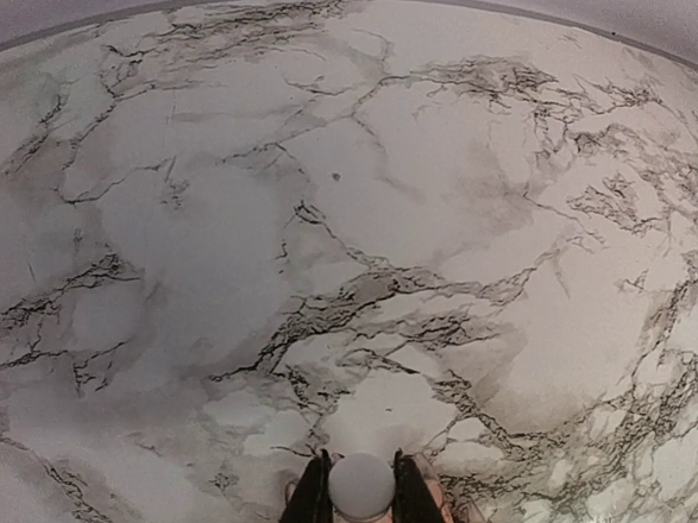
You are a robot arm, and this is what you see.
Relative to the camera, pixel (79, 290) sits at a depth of 5.8 inches.
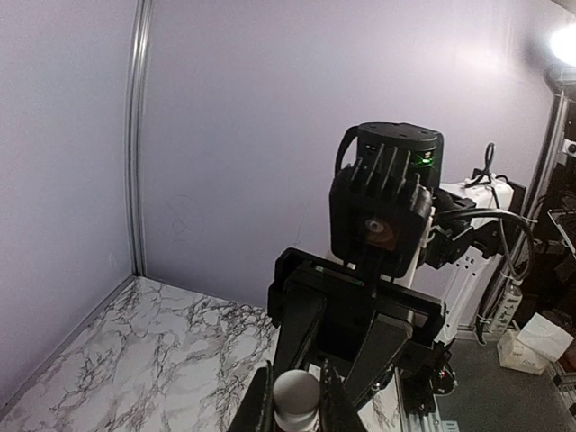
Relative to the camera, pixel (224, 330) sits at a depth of 25.9 inches.
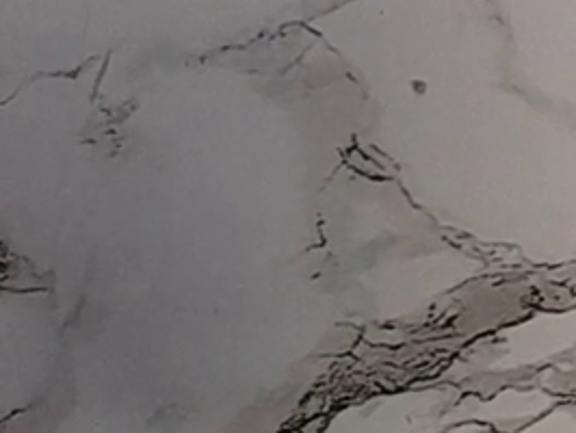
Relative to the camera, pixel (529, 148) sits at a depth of 6.5 inches.
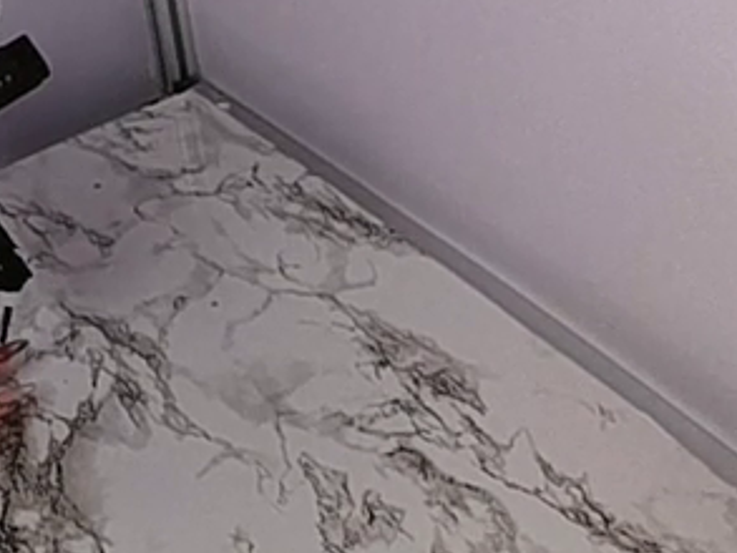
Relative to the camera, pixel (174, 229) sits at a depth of 23.5 inches.
